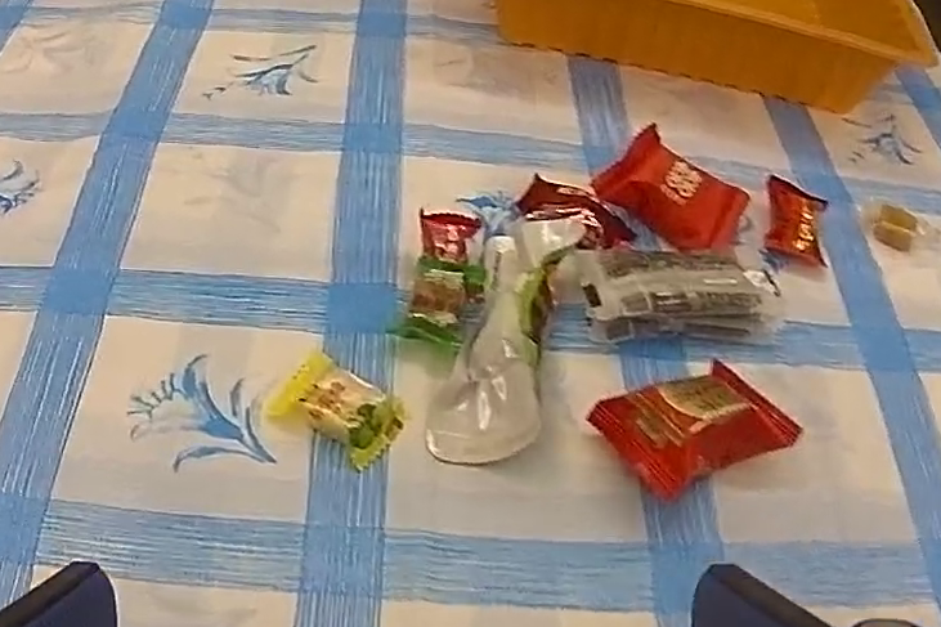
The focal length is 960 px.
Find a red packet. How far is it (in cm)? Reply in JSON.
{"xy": [655, 186], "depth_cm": 41.9}
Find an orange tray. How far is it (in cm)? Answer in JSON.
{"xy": [720, 5], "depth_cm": 46.2}
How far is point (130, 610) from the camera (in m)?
0.30
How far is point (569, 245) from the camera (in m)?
0.38
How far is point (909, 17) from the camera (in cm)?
49.1
